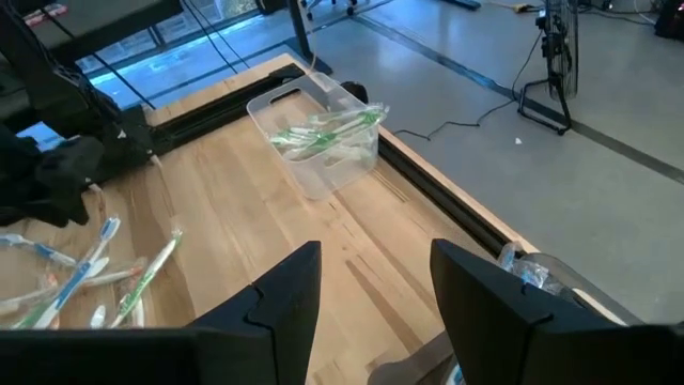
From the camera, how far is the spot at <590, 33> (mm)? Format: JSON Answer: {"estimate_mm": 2251}
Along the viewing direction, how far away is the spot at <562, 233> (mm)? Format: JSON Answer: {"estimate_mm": 1322}
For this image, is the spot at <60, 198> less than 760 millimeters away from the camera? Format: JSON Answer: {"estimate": true}
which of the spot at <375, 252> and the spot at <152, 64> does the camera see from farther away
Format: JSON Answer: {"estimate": "spot at <152, 64>"}
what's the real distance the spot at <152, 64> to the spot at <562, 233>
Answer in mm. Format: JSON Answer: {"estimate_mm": 3494}
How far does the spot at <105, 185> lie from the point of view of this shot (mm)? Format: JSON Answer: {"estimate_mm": 598}
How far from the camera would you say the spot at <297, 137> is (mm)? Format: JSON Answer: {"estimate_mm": 567}
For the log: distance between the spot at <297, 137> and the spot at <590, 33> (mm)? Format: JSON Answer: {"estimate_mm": 2565}
